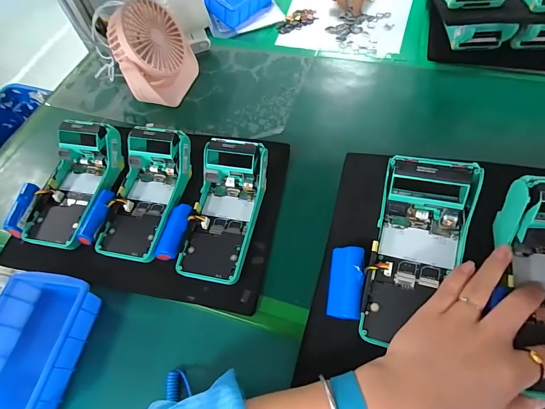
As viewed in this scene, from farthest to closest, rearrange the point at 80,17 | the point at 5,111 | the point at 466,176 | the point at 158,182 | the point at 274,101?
the point at 5,111 > the point at 80,17 > the point at 274,101 > the point at 158,182 > the point at 466,176

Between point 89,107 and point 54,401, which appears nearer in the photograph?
point 54,401

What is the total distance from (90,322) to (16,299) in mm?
82

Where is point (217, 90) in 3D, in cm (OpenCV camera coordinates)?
(-9.5, -19.9, 57.2)

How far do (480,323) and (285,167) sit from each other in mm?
285

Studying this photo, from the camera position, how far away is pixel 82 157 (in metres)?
0.443

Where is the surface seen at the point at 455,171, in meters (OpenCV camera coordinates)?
(0.152, -0.028, 0.274)

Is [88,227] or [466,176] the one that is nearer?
[466,176]

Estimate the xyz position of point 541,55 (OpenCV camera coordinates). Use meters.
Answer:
(0.460, -0.254, 0.567)

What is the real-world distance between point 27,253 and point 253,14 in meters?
0.594

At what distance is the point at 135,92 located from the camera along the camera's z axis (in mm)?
507

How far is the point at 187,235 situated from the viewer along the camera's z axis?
1.267ft

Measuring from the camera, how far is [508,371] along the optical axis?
0.226m

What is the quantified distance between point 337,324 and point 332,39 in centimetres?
53.9

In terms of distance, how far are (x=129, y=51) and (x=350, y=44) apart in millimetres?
393

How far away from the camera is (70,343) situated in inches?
13.01

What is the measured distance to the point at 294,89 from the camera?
0.543 metres

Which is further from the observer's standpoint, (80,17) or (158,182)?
(80,17)

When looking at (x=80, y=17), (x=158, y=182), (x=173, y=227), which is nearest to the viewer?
(x=173, y=227)

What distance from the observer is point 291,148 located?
0.470m

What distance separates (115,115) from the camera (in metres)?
0.560

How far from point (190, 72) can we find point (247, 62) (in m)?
0.106

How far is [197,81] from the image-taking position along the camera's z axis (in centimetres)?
58.0
